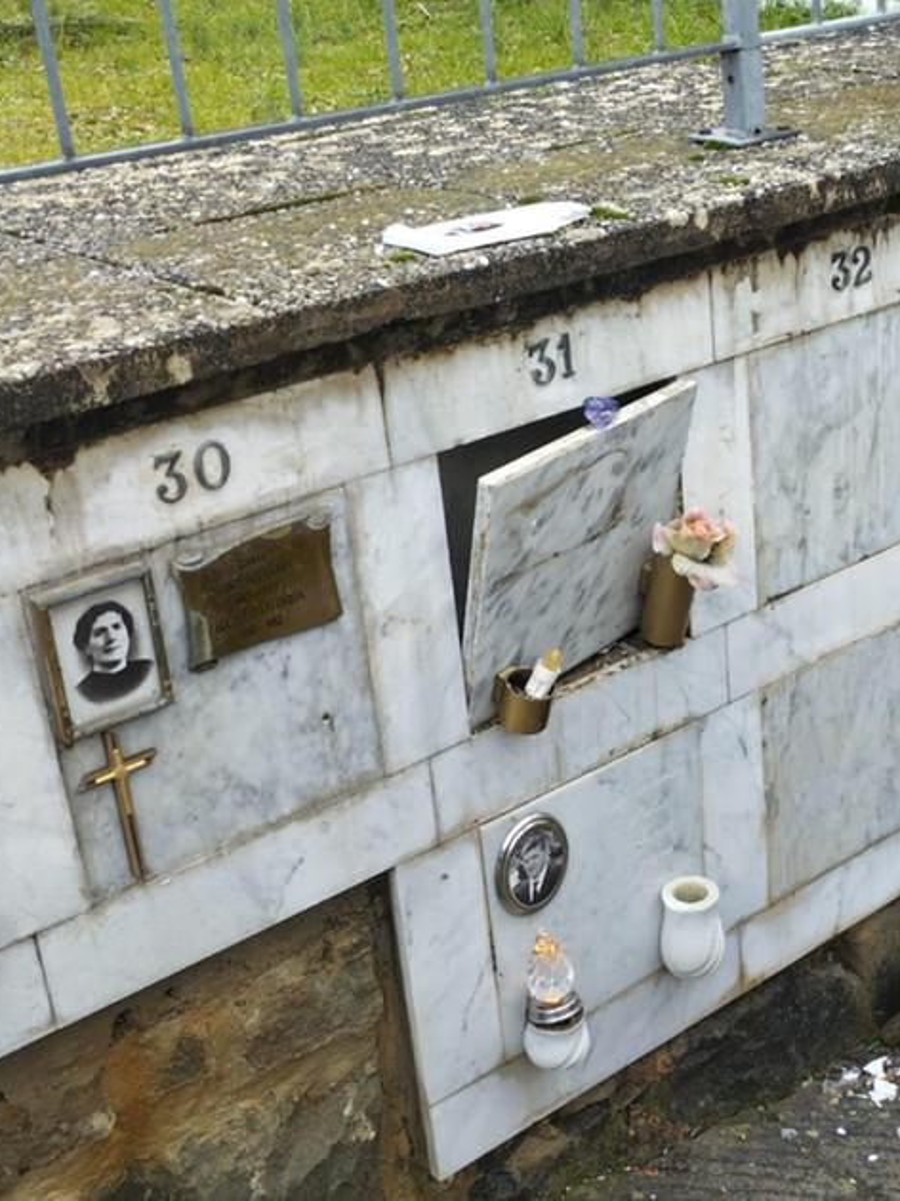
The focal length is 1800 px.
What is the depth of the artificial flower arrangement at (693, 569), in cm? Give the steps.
Opposite edges: (696, 508), (673, 650)
Real size ≈ 21.9 cm
Size in the image = sqrt((696 - 673)^2 + (650 - 508)^2) = 144 px
Distance from the camera = focal length * real size / size in the image = 1800 * 21.9 / 144 = 273.8 cm
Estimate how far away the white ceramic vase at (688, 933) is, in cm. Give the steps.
Opposite edges: (686, 875), (694, 978)
Real size ≈ 17.2 cm
Size in the image = sqrt((694 - 686)^2 + (978 - 875)^2) = 103 px
Distance from the camera = focal length * real size / size in the image = 1800 * 17.2 / 103 = 300.6 cm
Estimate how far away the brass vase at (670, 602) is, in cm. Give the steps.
Opposite edges: (667, 555), (662, 651)
Real size ≈ 14.9 cm
Size in the image = sqrt((667 - 662)^2 + (651 - 555)^2) = 96 px
Distance from the camera = focal length * real size / size in the image = 1800 * 14.9 / 96 = 279.4 cm
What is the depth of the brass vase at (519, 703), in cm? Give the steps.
Opposite edges: (523, 667), (523, 735)
Real size ≈ 9.9 cm
Size in the image = 735 - 667 = 68 px
Distance from the camera = focal length * real size / size in the image = 1800 * 9.9 / 68 = 262.1 cm
